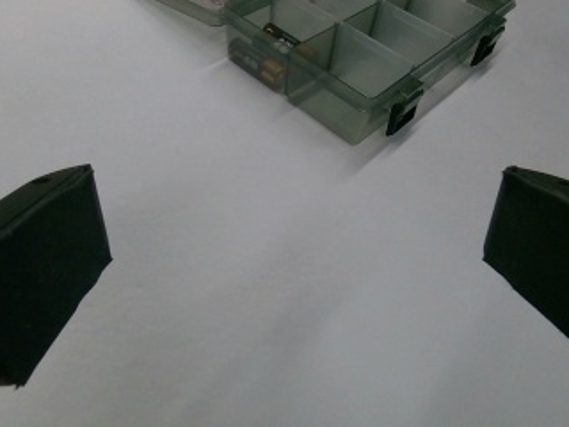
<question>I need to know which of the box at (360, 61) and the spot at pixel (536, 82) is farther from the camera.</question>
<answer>The spot at pixel (536, 82) is the more distant one.</answer>
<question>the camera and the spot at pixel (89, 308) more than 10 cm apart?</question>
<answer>Yep</answer>
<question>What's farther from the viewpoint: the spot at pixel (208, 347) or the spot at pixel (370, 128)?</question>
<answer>I think the spot at pixel (370, 128).</answer>
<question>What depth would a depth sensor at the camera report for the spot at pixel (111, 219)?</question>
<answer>Somewhere near 20.5 cm.</answer>
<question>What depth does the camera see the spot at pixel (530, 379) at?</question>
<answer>Maybe 18.0 cm.</answer>
